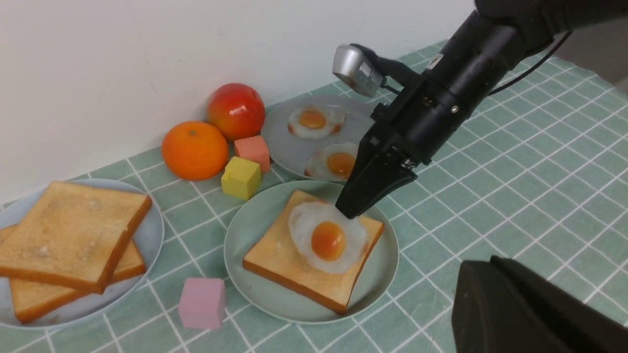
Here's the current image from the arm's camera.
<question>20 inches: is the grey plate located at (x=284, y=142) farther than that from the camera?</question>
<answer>Yes.</answer>
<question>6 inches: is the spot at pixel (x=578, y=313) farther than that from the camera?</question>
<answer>No.</answer>
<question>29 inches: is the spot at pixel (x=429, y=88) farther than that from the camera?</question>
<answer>No.</answer>
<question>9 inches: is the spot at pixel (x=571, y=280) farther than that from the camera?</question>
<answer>Yes.</answer>
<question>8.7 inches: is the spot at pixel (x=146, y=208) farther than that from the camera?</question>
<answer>Yes.</answer>
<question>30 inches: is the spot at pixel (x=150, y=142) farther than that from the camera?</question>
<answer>No.</answer>
